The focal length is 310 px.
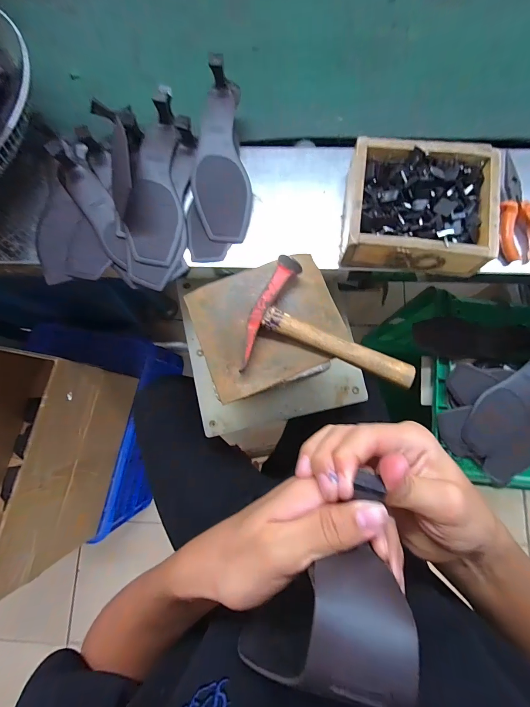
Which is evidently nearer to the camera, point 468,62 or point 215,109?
point 215,109

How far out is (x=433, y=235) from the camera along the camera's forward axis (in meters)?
0.373

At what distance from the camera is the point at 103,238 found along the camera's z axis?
440mm

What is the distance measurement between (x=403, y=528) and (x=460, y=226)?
1.172 feet

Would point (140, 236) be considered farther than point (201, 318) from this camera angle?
Yes

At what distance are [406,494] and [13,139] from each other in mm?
611

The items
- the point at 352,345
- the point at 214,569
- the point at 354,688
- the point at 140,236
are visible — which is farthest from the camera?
the point at 140,236

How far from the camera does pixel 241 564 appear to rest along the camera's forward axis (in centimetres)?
17.5

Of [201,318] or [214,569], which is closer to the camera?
[214,569]

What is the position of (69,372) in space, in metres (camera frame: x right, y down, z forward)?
(-0.395, 0.038, 0.624)

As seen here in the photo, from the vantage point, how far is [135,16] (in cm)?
56.6

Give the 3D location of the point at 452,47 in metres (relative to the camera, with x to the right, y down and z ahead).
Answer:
(0.320, -0.524, 0.521)

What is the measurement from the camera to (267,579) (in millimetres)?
167

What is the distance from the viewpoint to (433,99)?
0.509 meters

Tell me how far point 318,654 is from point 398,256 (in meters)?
0.386

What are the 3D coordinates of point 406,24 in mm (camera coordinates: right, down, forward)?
(243, -566, 524)

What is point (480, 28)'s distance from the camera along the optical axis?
533 mm

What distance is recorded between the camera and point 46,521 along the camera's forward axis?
64.5cm

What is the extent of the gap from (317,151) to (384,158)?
114 millimetres

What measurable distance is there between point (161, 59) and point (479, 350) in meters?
0.800

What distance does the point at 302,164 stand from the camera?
1.529 ft

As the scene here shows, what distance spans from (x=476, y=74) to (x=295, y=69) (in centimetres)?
30.1

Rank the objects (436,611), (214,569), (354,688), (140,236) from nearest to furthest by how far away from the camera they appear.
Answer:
1. (354,688)
2. (214,569)
3. (436,611)
4. (140,236)
